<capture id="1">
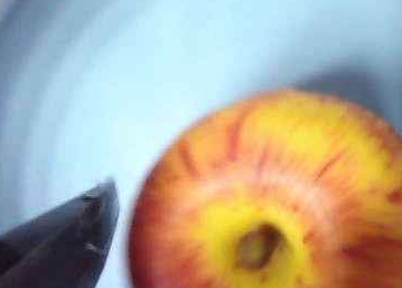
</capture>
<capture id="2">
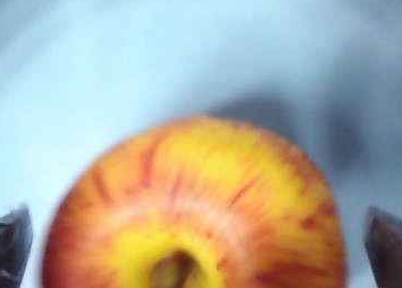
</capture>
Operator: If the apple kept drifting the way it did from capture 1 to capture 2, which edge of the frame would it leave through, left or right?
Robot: left
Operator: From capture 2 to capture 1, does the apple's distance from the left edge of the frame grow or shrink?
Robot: grow
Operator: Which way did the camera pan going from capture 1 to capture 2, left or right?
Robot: right
